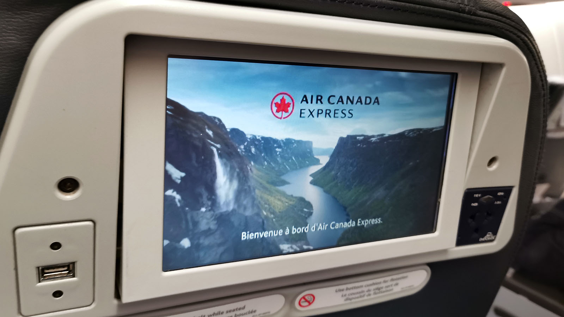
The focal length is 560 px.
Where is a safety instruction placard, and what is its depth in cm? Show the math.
Location: (360, 290)
Edge pixels: (295, 303), (426, 276)
Size in the image = sqrt((426 - 295)^2 + (303 - 276)^2) = 134 px
Real size ≈ 9.2 cm
Depth = focal length * real size / size in the image = 560 * 9.2 / 134 = 38.4 cm
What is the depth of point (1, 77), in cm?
26.5
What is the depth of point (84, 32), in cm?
25.6
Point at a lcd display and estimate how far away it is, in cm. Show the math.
Location: (298, 158)
Edge pixels: (165, 174), (447, 137)
Size in the image = sqrt((447 - 165)^2 + (174 - 137)^2) = 284 px
Real size ≈ 16.6 cm
Depth = focal length * real size / size in the image = 560 * 16.6 / 284 = 32.7 cm
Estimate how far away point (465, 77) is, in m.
0.358
